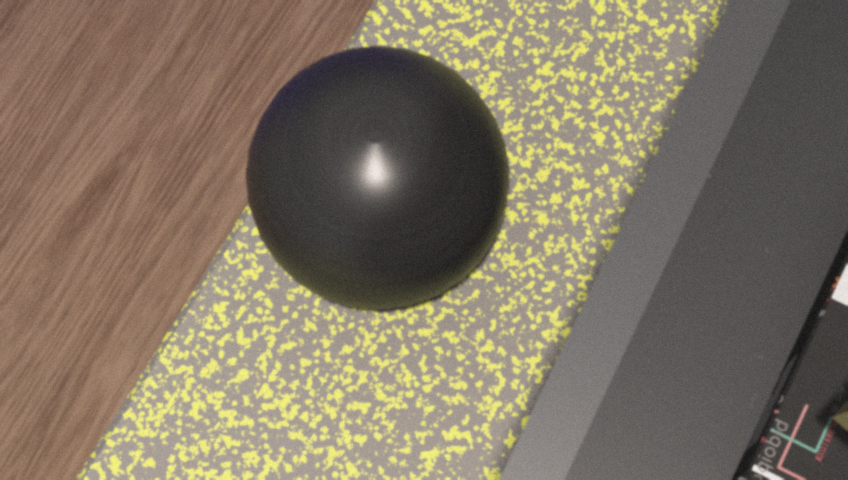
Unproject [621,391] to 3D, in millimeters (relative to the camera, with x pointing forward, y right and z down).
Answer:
(447, 47, 36)

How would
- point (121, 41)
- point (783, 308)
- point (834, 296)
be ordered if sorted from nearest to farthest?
point (834, 296) → point (783, 308) → point (121, 41)

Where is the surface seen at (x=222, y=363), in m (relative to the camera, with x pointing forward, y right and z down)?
(0.451, -0.048, 0.030)

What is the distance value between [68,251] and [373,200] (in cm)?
101.6

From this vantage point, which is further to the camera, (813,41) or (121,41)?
(121,41)

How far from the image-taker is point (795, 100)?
1.529ft

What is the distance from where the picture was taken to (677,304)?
1.484 feet

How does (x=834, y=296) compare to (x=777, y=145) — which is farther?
(x=777, y=145)

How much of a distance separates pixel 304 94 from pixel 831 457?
5.55 inches

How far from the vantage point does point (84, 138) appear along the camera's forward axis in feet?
4.622

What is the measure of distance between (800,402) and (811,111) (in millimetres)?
83

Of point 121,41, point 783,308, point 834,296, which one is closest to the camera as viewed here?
point 834,296

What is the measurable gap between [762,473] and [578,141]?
0.099 meters

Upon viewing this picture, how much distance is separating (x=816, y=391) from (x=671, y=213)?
149 millimetres

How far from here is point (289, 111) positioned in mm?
413

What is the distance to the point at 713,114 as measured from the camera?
289 mm

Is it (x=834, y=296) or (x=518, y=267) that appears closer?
(x=834, y=296)

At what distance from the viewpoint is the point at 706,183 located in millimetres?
460

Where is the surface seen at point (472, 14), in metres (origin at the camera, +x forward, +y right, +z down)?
(0.475, 0.012, -0.057)

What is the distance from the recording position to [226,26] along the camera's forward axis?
143.3 cm

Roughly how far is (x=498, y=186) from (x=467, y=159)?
0.013m

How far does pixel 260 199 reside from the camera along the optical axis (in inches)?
16.42

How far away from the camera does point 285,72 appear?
56.04 inches
